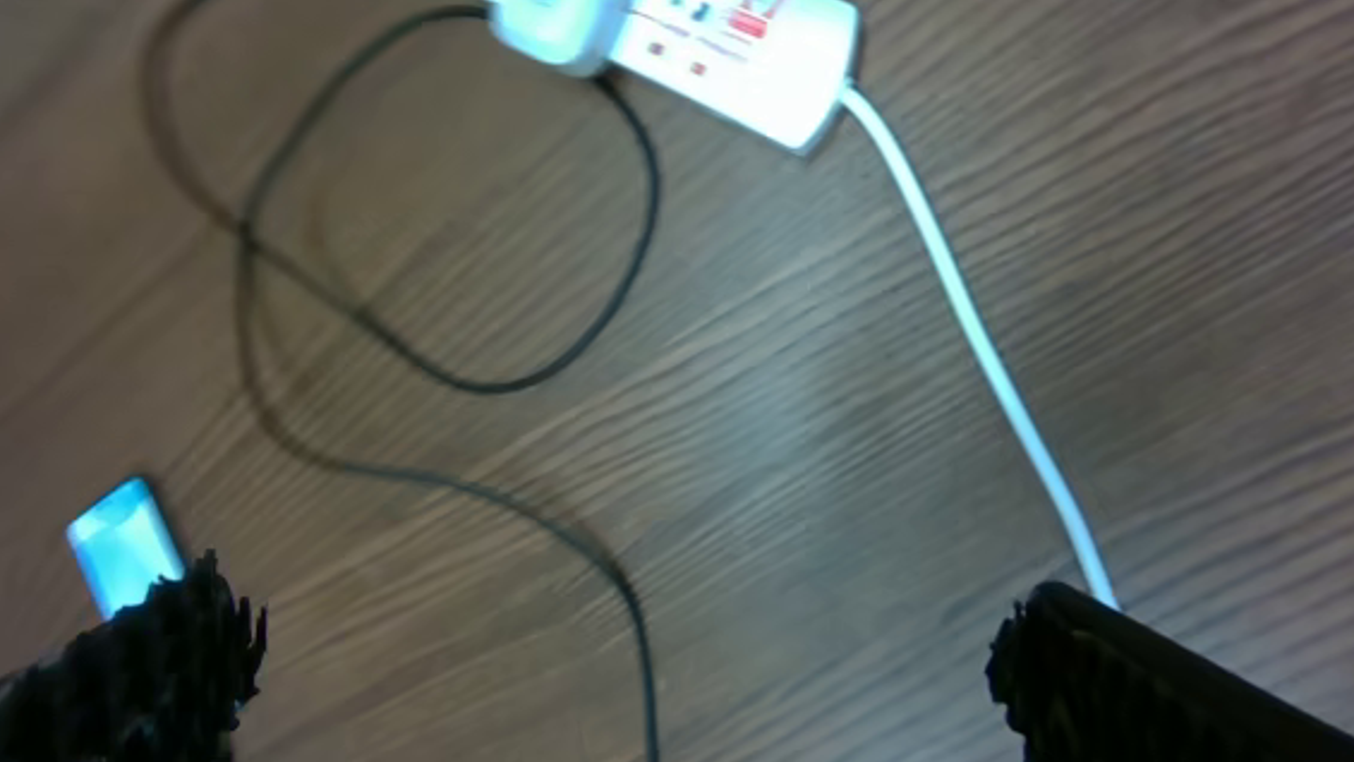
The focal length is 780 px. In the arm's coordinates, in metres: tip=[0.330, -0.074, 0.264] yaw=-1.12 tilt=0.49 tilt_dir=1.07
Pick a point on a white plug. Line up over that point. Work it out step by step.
White plug: pixel (564, 1)
Where the gripper would land: (825, 393)
Gap right in the picture ~ -0.105 m
Gap up in the picture ~ 0.169 m
Picture right, in the arm's axes = (cos(yaw), sin(yaw)) = (cos(-1.12), sin(-1.12)) = (0.436, -0.900)
Picture up, in the arm's axes = (-sin(yaw), cos(yaw)) = (0.900, 0.436)
Move = gap right * picture right + gap up * picture up = -0.105 * (0.436, -0.900) + 0.169 * (0.900, 0.436) = (0.106, 0.168) m
Target = tip + move = (0.330, -0.074) + (0.106, 0.168) = (0.436, 0.094) m
Distance to move = sqrt(0.106**2 + 0.168**2) = 0.199 m
Lined up already (within 0.02 m)? 0.199 >= 0.02, so no
